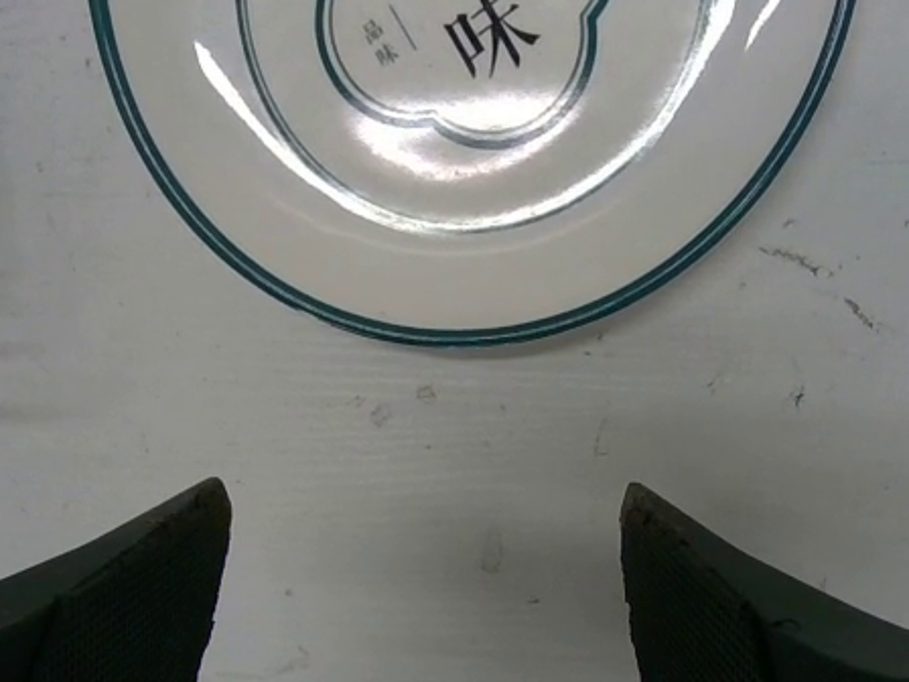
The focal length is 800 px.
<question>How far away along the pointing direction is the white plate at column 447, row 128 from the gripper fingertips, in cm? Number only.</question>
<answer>10.1</answer>
